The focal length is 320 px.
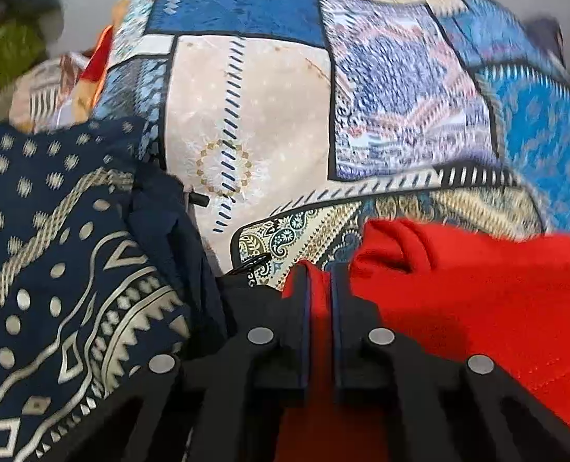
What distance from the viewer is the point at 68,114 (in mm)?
279

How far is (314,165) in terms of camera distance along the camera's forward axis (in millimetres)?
284

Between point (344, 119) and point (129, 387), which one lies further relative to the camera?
point (344, 119)

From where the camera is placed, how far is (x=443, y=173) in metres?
0.22

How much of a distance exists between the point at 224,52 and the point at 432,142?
0.723 feet

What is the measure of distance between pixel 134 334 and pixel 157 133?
0.22 metres

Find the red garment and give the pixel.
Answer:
[556,301]

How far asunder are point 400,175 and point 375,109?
0.12 metres

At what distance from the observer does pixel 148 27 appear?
0.883 feet

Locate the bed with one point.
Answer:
[259, 103]

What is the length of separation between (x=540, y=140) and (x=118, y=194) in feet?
1.24

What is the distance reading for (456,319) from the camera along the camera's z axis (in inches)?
4.37

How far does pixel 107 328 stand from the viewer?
0.10 metres

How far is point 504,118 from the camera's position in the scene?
0.25m

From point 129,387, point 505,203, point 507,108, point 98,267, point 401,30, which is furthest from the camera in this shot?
point 401,30

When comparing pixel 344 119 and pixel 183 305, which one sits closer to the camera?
pixel 183 305

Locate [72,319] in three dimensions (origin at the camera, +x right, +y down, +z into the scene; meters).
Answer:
(-0.087, 0.038, 0.105)

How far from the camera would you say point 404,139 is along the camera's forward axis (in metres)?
0.28

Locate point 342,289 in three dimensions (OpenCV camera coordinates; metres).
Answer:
(0.018, 0.019, 0.100)
